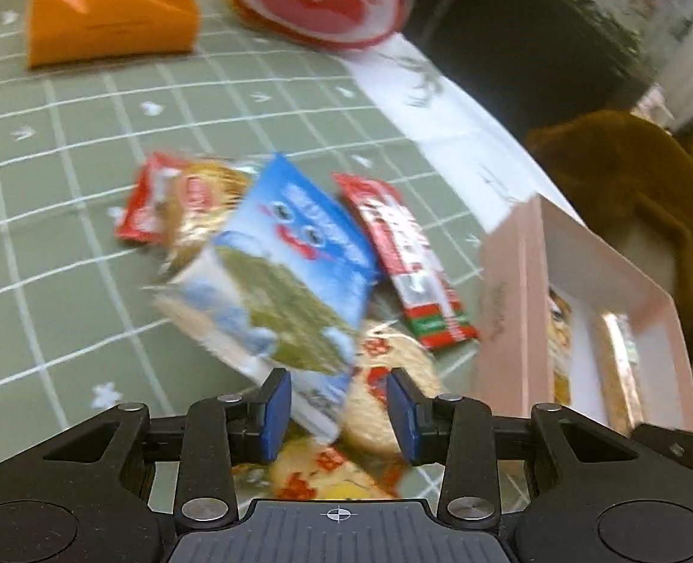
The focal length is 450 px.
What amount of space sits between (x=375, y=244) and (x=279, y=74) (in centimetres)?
21.1

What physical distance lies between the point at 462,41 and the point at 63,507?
2.424 meters

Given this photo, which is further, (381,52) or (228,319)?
(381,52)

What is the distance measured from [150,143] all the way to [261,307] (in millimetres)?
178

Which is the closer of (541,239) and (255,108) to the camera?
(541,239)

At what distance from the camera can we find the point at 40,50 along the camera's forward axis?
0.835 ft

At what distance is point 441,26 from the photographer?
207.7cm

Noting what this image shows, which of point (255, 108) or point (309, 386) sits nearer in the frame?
point (309, 386)

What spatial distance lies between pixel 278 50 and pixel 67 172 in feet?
0.858

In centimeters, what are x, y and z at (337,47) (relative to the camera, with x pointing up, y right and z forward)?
(25.8, -0.9, 45.1)

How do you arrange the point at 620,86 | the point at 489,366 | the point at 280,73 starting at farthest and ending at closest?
1. the point at 620,86
2. the point at 280,73
3. the point at 489,366

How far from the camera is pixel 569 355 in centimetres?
31.0

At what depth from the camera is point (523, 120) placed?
1927mm

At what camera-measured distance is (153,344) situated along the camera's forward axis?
20.7 centimetres

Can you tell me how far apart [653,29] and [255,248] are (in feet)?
7.097

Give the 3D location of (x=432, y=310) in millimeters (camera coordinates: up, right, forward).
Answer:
(-18, 55, 284)

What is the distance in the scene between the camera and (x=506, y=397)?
23.5 cm

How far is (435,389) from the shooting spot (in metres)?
0.242

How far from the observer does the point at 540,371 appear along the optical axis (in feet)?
0.720

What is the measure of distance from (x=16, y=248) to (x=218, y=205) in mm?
118

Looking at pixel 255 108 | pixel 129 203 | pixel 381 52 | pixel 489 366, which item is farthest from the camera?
pixel 381 52

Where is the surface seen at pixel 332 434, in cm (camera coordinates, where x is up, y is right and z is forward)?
(-6.4, -0.5, 18.1)

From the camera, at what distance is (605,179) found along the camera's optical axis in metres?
0.692
